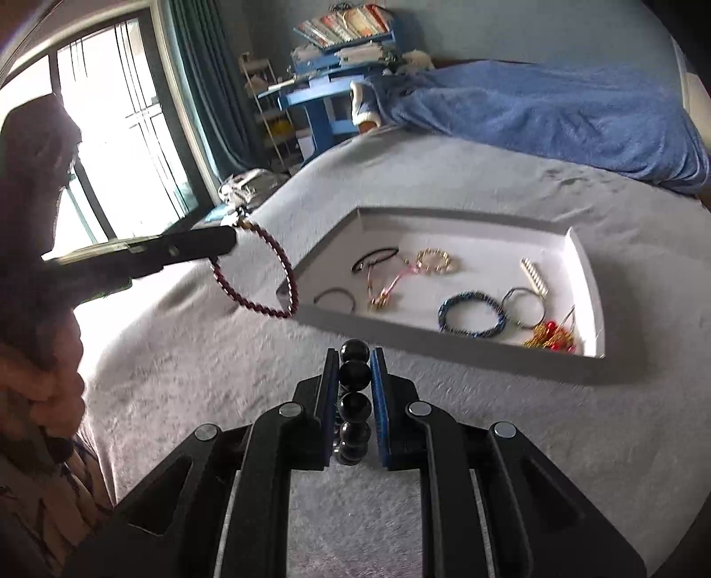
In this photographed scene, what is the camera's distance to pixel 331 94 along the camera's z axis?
123.4cm

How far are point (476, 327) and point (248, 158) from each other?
6.627 ft

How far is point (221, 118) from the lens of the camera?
1461mm

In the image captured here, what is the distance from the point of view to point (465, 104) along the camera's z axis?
72.0cm

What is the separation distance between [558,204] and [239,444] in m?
0.52

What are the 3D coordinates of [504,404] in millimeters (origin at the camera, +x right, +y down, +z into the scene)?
(111, 82, 165)

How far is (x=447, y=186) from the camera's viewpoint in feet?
1.53

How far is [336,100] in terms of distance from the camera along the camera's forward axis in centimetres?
167.1

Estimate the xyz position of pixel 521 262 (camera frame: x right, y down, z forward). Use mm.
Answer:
(189, -32, 264)

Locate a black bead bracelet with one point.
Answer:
[354,400]

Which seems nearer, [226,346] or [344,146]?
[226,346]

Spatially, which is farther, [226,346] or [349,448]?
[226,346]

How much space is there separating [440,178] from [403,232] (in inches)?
8.82

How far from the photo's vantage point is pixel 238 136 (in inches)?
63.86

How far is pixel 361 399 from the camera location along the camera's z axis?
117 mm

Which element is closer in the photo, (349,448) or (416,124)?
(349,448)

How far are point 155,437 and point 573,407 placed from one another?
1.196 feet

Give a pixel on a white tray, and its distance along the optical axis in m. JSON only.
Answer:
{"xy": [581, 267], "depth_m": 0.205}

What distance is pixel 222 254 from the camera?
0.14m
